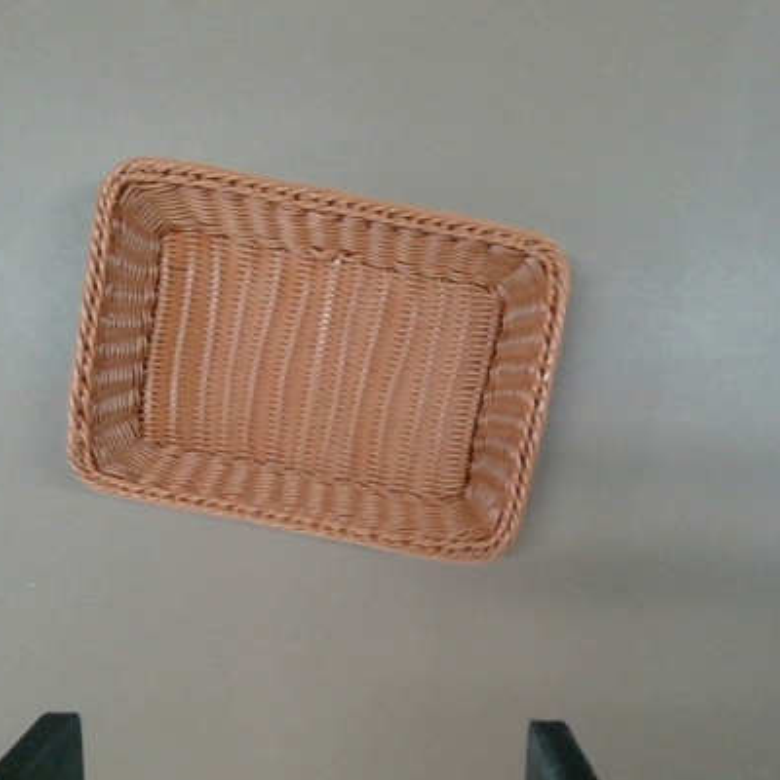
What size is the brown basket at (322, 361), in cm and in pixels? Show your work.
True size ≈ 34.5 cm
Edges: (82, 314), (544, 407)
Apparent size = √((544 − 82)² + (407 − 314)²) = 471 px
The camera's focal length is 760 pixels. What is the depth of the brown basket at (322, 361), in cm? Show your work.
Depth = focal length × true size / apparent size = 760 × 34.5 / 471 = 55.7 cm
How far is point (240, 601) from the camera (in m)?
0.64
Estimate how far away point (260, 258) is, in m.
0.60
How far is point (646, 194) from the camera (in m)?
0.59
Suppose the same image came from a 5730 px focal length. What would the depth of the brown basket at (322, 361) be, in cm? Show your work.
Depth = focal length × true size / apparent size = 5730 × 34.5 / 471 = 419.7 cm
